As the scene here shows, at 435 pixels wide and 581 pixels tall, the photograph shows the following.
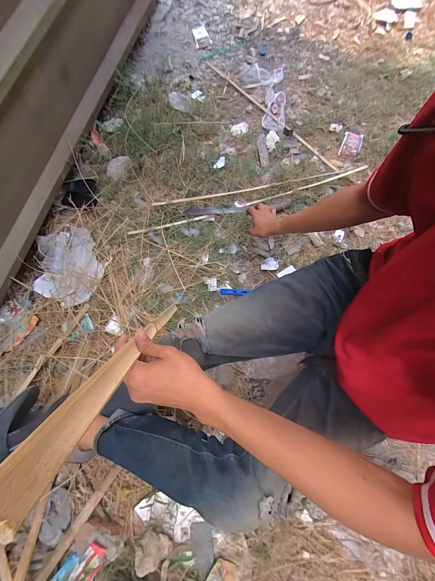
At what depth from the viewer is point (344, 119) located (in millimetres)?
952

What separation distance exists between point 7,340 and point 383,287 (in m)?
1.03

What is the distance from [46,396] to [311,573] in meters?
0.90

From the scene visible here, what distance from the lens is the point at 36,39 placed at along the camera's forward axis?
1.988 feet

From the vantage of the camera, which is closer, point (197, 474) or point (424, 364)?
point (424, 364)

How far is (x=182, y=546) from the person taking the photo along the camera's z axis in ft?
2.07

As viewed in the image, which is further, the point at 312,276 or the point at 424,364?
the point at 312,276

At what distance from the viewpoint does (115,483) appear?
0.67 metres

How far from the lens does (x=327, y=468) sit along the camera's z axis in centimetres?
25.8

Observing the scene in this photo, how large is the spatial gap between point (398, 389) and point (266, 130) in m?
0.99

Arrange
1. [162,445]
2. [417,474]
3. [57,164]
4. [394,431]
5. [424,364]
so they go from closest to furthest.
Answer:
1. [424,364]
2. [394,431]
3. [162,445]
4. [417,474]
5. [57,164]

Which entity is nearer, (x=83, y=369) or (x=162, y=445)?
(x=162, y=445)

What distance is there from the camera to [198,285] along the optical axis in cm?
80.7

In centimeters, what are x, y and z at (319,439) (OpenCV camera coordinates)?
(13.0, 19.1, 29.2)

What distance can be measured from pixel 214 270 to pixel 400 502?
2.231 ft

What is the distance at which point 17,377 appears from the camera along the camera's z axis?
28.79 inches

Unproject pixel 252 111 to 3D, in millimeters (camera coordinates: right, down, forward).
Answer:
(152, -767, 977)

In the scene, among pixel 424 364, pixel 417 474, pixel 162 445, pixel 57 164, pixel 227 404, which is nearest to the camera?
pixel 227 404

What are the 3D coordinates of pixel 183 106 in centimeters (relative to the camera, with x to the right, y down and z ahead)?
(-13.6, -74.4, 92.1)

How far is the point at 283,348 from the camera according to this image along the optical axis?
0.52 metres

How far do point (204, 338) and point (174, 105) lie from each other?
959 millimetres

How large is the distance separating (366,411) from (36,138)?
1153 millimetres

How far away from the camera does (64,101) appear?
30.16 inches
